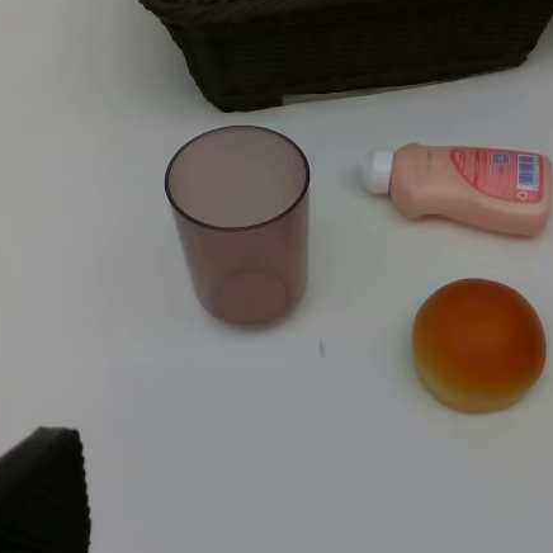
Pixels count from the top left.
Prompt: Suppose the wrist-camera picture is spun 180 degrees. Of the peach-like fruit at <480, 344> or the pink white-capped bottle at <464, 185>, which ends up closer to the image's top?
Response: The peach-like fruit

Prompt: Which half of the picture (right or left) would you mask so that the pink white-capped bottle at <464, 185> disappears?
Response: Right

